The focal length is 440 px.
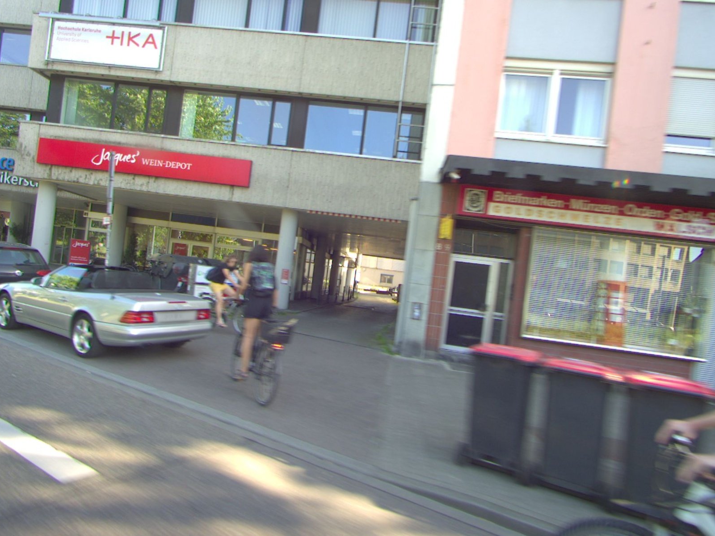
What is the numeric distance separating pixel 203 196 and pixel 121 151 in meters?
3.35

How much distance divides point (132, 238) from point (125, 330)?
17.1 m

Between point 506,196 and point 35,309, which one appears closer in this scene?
point 35,309

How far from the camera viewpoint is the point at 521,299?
30.2ft

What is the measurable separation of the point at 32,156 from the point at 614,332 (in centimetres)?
1912

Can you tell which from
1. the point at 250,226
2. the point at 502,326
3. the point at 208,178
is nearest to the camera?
the point at 502,326

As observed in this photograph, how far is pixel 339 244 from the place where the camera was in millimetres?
28116

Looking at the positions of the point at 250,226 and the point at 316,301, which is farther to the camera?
the point at 316,301

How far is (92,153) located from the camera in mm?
15555

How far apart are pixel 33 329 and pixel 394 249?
20281mm

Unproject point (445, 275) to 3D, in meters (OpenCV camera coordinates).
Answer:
(1.83, 0.16, 9.30)

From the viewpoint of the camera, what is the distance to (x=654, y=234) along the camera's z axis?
8.90 m

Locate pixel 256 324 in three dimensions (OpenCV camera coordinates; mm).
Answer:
(-1270, 679, 5492)

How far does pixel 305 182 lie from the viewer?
15.4 m

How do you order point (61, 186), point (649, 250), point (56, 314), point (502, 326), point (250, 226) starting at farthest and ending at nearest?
point (250, 226) > point (61, 186) > point (649, 250) > point (502, 326) > point (56, 314)

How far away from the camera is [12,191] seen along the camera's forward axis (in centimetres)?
2079

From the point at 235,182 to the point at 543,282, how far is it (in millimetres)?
10518

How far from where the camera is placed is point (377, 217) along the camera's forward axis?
15201 millimetres

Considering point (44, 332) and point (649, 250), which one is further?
point (649, 250)

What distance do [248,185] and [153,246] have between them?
30.7ft

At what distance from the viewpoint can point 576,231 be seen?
29.8 feet

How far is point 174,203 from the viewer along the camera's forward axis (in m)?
17.9

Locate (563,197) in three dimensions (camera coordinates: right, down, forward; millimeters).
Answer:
(4119, -1355, 9054)
